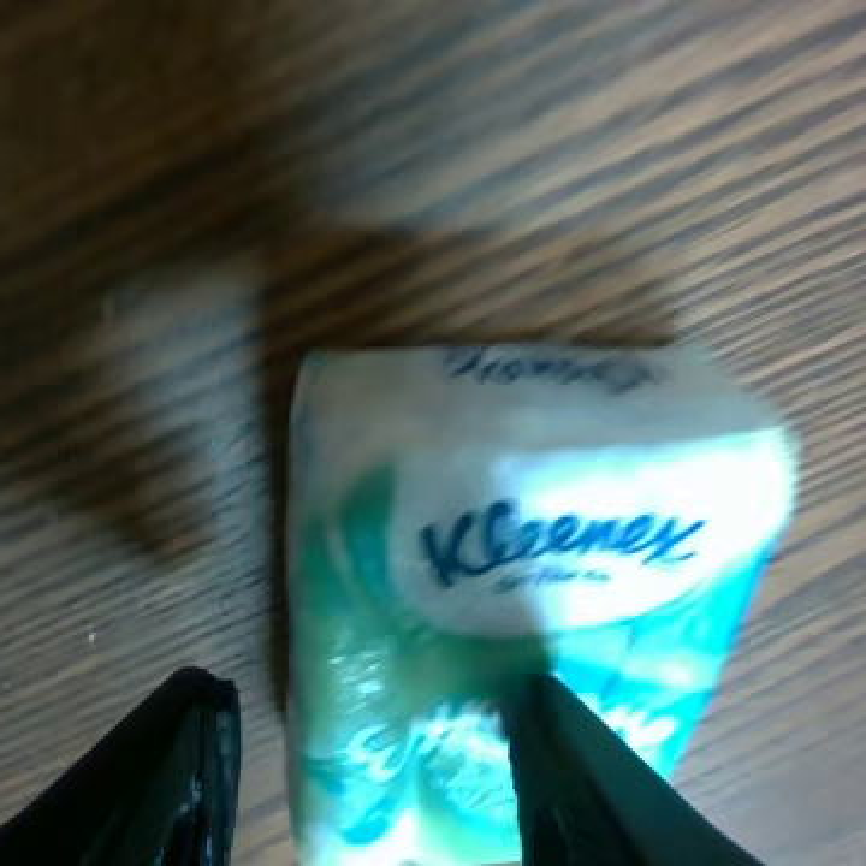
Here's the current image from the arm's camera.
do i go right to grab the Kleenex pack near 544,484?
yep

